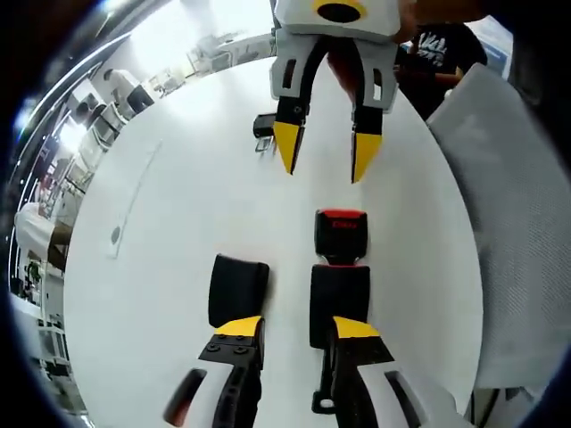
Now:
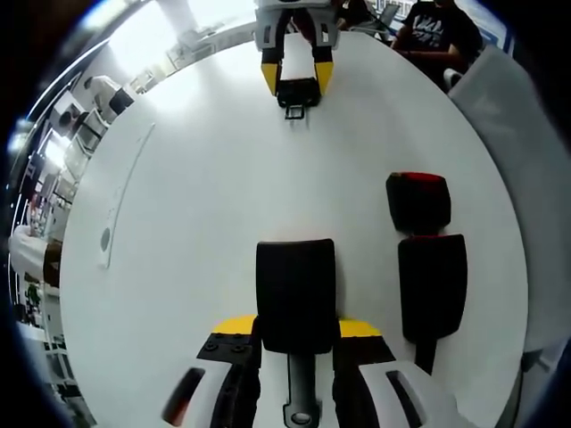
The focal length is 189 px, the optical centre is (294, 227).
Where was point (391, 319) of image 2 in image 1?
[304, 325]
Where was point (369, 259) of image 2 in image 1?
[292, 277]
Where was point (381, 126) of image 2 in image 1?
[334, 163]
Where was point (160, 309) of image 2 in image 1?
[152, 293]
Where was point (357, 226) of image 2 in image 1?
[288, 250]
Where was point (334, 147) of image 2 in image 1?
[286, 184]
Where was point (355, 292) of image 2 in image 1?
[278, 299]
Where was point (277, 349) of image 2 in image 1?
[215, 326]
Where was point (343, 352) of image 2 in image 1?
on the gripper
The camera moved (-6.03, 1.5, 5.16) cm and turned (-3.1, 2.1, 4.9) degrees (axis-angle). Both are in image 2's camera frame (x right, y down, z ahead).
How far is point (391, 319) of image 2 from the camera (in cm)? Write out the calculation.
Same point in image 1: (304, 325)
Lens distortion: too large to triangulate
Depth ≈ 11.4 cm
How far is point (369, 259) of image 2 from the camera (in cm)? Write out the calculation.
Same point in image 1: (292, 277)
Lens distortion: too large to triangulate
Depth ≈ 13.1 cm
